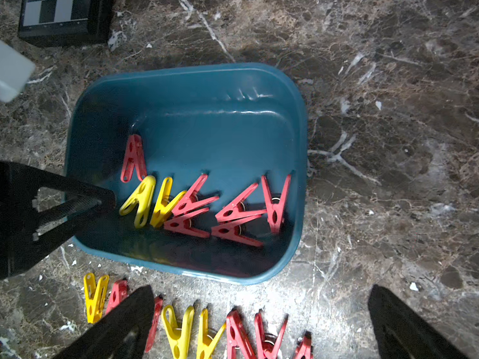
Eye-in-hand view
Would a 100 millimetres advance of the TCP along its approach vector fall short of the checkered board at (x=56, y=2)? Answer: Yes.
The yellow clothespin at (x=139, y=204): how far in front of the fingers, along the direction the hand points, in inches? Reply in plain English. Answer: Only counting the approach direction, the yellow clothespin at (x=139, y=204) is forward of the fingertip plane by 5.9 inches.
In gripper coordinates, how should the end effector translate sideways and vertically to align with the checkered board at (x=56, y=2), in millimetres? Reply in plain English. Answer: To line the gripper up with the checkered board at (x=56, y=2) in its own frame, it should move 283 millimetres left and 149 millimetres up.
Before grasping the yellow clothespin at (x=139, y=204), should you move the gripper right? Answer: No.
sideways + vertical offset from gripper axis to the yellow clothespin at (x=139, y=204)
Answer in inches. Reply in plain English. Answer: The sideways and vertical offset from the gripper's axis to the yellow clothespin at (x=139, y=204) is 5.7 inches left and 2.3 inches down.
